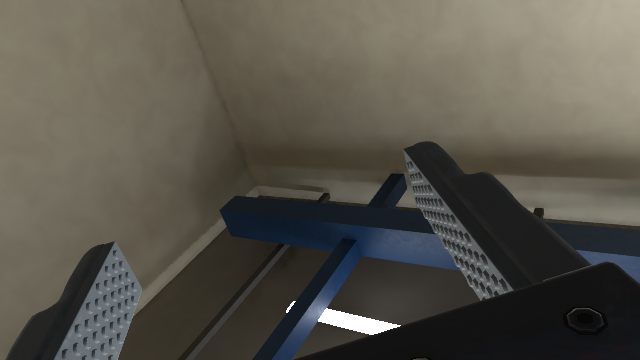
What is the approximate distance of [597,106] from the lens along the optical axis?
4079 mm

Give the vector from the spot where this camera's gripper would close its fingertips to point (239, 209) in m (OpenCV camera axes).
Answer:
(-0.891, 0.320, 5.338)

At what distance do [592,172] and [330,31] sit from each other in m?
2.825

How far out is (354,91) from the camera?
206.04 inches

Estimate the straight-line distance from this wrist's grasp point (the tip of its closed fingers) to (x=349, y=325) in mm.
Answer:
4423

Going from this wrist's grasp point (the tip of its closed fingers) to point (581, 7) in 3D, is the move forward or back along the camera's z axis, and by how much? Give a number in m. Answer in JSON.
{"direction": "forward", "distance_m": 3.590}

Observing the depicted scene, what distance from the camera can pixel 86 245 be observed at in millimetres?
4940

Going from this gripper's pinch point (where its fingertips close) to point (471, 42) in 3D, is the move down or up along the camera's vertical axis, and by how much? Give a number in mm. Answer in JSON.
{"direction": "up", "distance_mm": 1231}

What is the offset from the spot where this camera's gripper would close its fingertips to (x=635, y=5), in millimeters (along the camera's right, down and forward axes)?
(2325, -1290, 3411)

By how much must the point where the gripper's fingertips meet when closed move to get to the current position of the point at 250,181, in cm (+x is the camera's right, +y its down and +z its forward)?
(-96.9, 0.8, 675.2)

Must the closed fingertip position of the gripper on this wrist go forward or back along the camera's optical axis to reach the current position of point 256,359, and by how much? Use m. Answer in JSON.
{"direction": "forward", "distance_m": 3.589}

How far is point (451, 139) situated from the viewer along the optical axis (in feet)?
16.263

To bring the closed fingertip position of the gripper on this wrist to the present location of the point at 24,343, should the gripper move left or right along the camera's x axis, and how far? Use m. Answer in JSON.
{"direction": "left", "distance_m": 0.052}

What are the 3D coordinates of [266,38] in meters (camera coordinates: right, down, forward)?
(-0.597, -1.579, 5.439)

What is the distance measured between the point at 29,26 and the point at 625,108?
17.060 ft

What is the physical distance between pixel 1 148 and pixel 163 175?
1728mm

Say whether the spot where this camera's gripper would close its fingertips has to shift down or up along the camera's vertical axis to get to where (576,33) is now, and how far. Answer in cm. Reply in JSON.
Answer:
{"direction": "up", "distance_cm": 117.3}

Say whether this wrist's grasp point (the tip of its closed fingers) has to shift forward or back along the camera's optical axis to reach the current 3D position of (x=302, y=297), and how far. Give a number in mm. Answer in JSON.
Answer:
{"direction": "forward", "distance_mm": 4049}

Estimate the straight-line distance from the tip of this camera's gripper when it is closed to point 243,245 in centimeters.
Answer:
601.7

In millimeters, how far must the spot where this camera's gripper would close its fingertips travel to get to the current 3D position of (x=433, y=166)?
55
